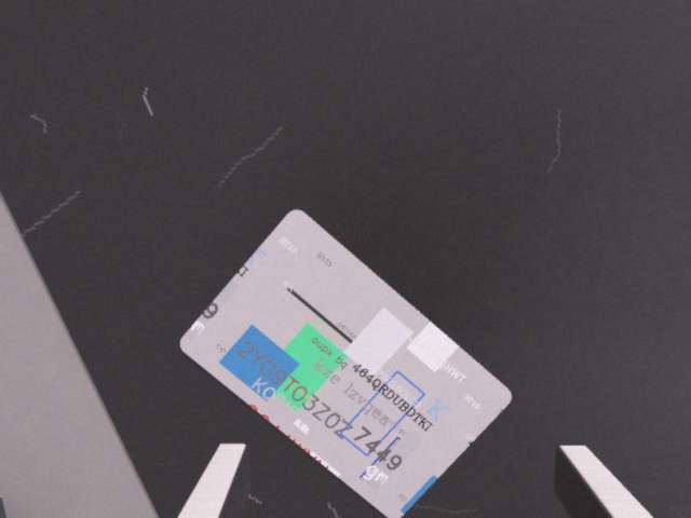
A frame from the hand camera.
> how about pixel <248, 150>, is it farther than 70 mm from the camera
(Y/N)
Y.
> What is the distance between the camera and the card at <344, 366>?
The distance from the camera to the card at <344, 366> is 159 mm.
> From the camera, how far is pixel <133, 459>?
The estimated depth of pixel <133, 459> from the camera is 164 mm.
